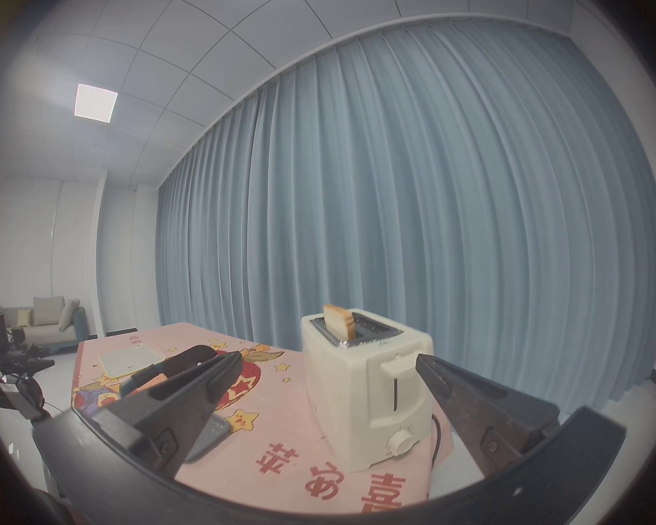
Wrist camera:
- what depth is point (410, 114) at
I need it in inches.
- 30.5 in
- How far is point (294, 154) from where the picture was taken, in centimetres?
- 110.5 cm
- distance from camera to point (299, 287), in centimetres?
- 106.7 cm
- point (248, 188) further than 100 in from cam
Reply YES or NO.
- NO
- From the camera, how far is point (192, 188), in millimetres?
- 1910 mm
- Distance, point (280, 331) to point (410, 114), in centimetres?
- 149.8 cm
